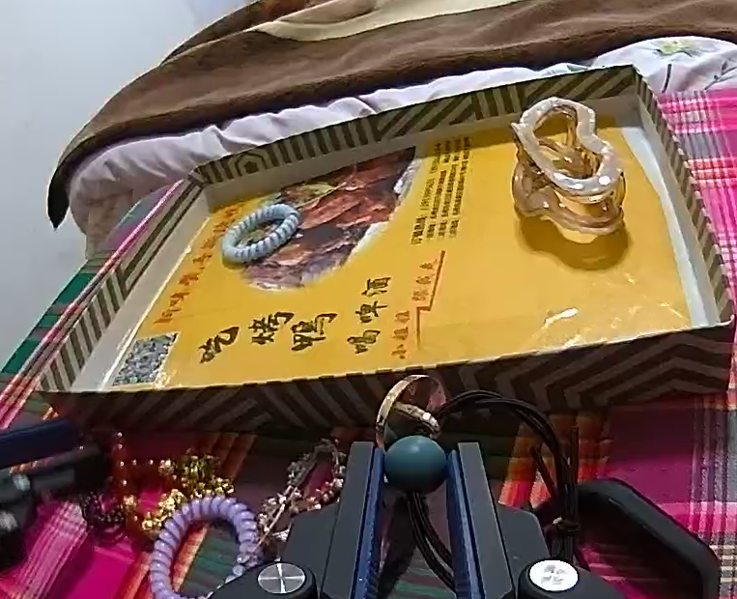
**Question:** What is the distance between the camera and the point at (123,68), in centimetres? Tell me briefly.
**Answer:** In camera coordinates, the point at (123,68) has a depth of 164.1 centimetres.

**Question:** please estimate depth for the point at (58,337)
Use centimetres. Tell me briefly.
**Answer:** In camera coordinates, the point at (58,337) has a depth of 40.2 centimetres.

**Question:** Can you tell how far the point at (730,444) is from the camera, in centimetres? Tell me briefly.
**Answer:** The range from the camera to the point at (730,444) is 16.5 centimetres.

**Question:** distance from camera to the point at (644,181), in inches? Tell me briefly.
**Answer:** The distance between the lens and the point at (644,181) is 11.1 inches.

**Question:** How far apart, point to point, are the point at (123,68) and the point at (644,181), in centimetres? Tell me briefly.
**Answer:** distance from the point at (123,68) to the point at (644,181) is roughly 176.2 centimetres

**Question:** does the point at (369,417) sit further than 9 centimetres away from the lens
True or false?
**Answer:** true

